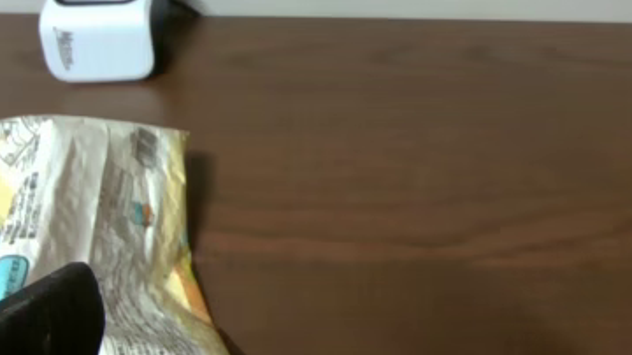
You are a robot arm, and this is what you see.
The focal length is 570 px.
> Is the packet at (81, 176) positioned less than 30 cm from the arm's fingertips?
Yes
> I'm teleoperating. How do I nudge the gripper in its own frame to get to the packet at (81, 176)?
Left by 14.2 cm / down by 6.9 cm / forward by 15.6 cm
